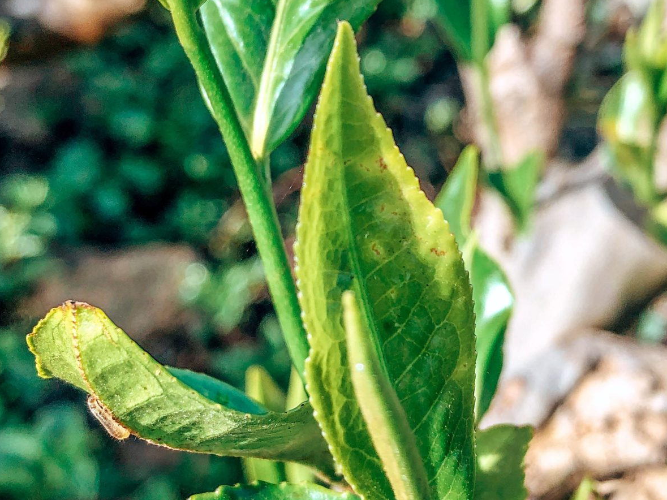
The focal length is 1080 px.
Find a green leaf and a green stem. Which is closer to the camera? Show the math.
Green leaf: pixel (388, 289), depth ≈ 11.2 cm
Green stem: pixel (248, 182), depth ≈ 13.7 cm
Comparison: 11.2 < 13.7
Answer: green leaf
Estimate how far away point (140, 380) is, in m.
0.115
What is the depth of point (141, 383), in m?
0.116
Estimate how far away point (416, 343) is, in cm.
11.4
